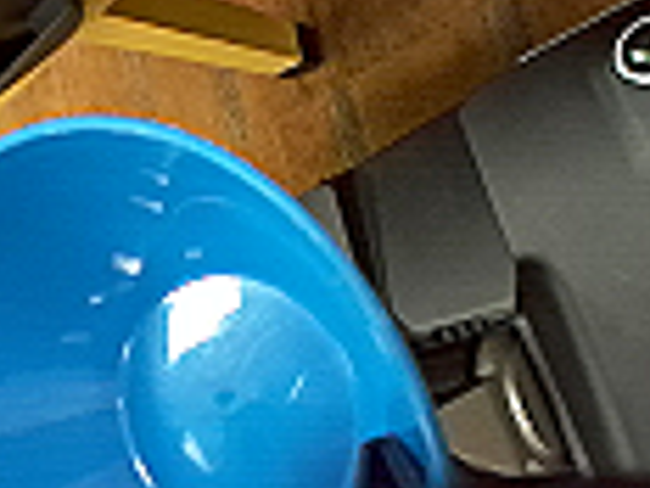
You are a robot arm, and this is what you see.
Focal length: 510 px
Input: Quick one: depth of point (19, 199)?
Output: It's roughly 15.3 cm from the lens.
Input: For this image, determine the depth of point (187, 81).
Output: Approximately 120.3 cm.
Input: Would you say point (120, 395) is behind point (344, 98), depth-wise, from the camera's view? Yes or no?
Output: no
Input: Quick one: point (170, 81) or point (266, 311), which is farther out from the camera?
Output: The more distant is point (170, 81).
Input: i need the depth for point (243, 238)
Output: The camera is 15.9 cm from point (243, 238).
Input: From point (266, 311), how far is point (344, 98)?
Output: 82.0 cm
